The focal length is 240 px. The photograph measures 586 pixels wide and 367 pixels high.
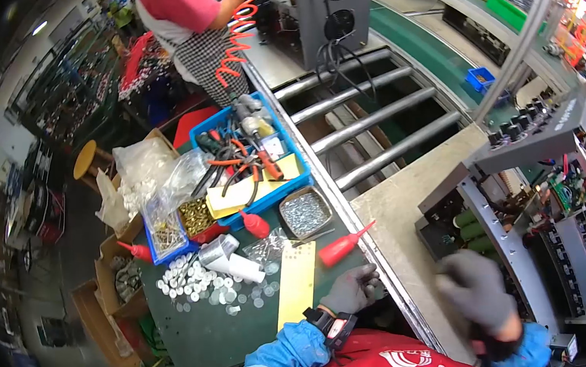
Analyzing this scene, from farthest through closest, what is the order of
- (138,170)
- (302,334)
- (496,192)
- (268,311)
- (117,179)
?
(117,179), (138,170), (268,311), (496,192), (302,334)

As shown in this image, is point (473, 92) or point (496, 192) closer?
point (496, 192)

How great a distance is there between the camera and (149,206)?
0.602 metres

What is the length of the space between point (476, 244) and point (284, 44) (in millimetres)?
1064

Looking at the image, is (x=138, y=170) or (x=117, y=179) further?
(x=117, y=179)

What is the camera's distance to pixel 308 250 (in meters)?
0.590

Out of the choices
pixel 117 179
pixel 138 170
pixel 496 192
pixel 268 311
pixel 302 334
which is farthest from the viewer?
pixel 117 179

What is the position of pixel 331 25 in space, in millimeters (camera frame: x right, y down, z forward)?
(119, -568, 695)

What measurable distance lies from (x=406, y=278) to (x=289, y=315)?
0.316 meters

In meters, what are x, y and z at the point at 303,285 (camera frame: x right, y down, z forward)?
(0.022, 0.257, 0.551)

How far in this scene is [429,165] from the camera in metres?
0.641

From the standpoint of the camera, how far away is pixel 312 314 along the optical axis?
0.387 metres

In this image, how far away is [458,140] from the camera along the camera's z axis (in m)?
0.655

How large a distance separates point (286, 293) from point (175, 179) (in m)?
0.431

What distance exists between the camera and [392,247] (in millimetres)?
566

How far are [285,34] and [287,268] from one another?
0.995m

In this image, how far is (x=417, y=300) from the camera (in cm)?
49.5

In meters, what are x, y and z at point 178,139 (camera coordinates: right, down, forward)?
(-0.645, -0.241, 1.185)

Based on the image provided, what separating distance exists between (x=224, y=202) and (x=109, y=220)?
41.0 cm

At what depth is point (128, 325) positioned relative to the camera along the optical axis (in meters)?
0.747

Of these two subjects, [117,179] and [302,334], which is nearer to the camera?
[302,334]

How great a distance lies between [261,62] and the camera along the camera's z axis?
0.975m

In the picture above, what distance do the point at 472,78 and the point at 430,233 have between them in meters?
0.749
